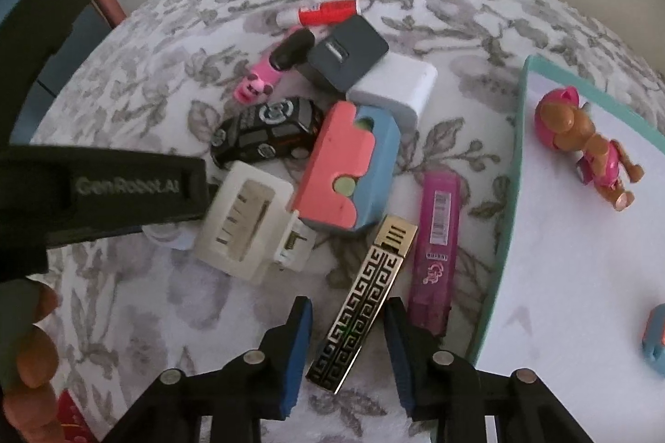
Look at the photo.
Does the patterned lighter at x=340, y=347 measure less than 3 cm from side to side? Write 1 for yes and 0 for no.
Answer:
1
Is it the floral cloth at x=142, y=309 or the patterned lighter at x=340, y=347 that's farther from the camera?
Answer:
the floral cloth
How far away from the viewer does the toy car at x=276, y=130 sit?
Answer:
13.9 cm
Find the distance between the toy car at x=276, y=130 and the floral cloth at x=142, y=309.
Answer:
14.0 cm
